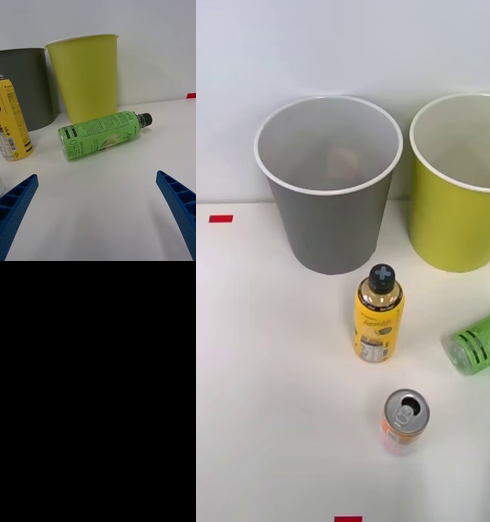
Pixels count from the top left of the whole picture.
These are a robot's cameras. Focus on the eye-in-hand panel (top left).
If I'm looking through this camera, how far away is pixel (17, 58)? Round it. 40 centimeters
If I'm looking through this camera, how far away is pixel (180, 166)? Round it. 26 centimeters
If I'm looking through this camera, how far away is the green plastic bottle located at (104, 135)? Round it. 31 centimeters
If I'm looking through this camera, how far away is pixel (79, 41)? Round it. 36 centimeters
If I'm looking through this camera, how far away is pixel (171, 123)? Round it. 41 centimeters
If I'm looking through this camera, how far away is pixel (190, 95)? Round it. 60 centimeters
